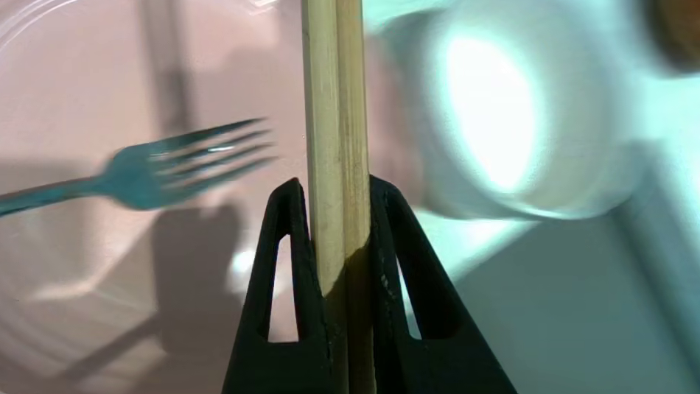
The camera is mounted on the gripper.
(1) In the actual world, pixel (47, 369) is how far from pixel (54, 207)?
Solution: roughly 6.7 centimetres
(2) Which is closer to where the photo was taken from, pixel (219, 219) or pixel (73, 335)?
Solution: pixel (73, 335)
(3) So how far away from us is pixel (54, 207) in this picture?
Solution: roughly 19.2 centimetres
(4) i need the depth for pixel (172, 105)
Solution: roughly 22.2 centimetres
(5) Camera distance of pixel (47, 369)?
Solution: roughly 16.9 centimetres
